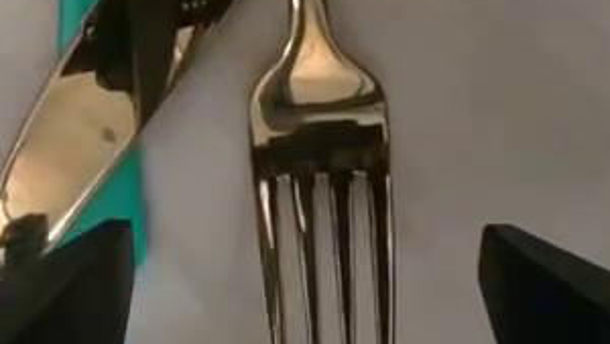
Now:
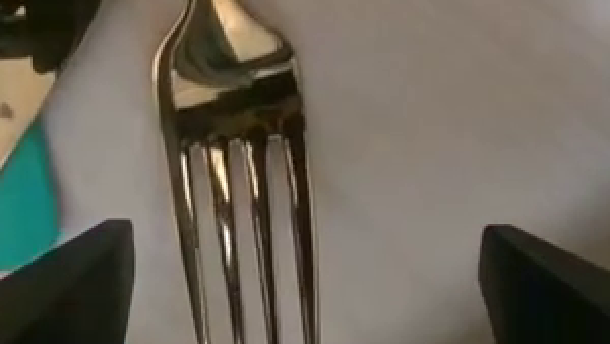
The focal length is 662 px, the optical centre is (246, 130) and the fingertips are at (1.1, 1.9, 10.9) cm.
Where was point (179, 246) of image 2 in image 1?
[262, 274]
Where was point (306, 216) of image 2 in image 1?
[384, 253]
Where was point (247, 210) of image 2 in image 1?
[327, 243]
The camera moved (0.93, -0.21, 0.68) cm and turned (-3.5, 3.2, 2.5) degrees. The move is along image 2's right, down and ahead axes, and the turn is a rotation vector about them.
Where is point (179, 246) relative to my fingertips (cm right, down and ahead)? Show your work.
Same point in image 1: (262, 274)
Lens distortion: small
Without the rotation = (262, 274) rotated by (3.5, -3.2, -2.5) degrees = (230, 232)
Parallax in x = 230 - 179 = 51 px
Pixels from centre = 230 - 246 = -16 px
Depth = (focal length × move right - pixels from centre × move ahead) / parallax = (662 × 0.93 - (-16) × 0.68) / 51 = (615.66 - (-10.88)) / 51 = 626.54 / 51 = 12.3 cm
Right of the camera = (x - centre x) × depth / focal length = (179 - 246) × 12.3 / 662 = -1.2 cm
Down from the camera = (y - centre y) × depth / focal length = (246 - 130) × 12.3 / 662 = 2.2 cm
Offset = (right, down, depth) - fingertips = (-1.2, 2.2, 12.3) - (1.1, 1.9, 10.9) = (-2.3, 0.3, 1.4) cm
Between the fingers? maybe
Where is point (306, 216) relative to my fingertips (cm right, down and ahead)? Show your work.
Same point in image 1: (384, 253)
Lens distortion: small
Without the rotation = (384, 253) rotated by (3.5, -3.2, -2.5) degrees = (349, 205)
Parallax in x = 349 - 306 = 43 px
Pixels from centre = 349 - 246 = 103 px
Depth = (focal length × move right - pixels from centre × move ahead) / parallax = (662 × 0.93 - 103 × 0.68) / 43 = (615.66 - 70.04) / 43 = 545.62 / 43 = 12.7 cm
Right of the camera = (x - centre x) × depth / focal length = (306 - 246) × 12.7 / 662 = 1.2 cm
Down from the camera = (y - centre y) × depth / focal length = (216 - 130) × 12.7 / 662 = 1.6 cm
Offset = (right, down, depth) - fingertips = (1.2, 1.6, 12.7) - (1.1, 1.9, 10.9) = (0.1, -0.3, 1.8) cm
Between the fingers? no
